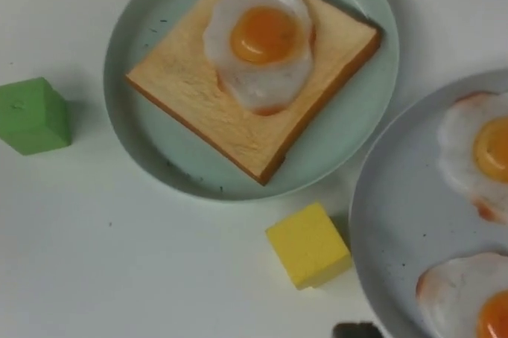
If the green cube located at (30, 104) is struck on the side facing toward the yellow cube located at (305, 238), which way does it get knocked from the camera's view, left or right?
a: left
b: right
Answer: a: left
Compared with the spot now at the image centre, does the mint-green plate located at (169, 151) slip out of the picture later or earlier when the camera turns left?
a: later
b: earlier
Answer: a: later
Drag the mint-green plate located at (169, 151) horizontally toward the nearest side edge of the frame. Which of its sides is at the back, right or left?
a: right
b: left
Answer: a: right
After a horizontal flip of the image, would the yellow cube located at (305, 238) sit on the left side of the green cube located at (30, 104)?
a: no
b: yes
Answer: b: yes
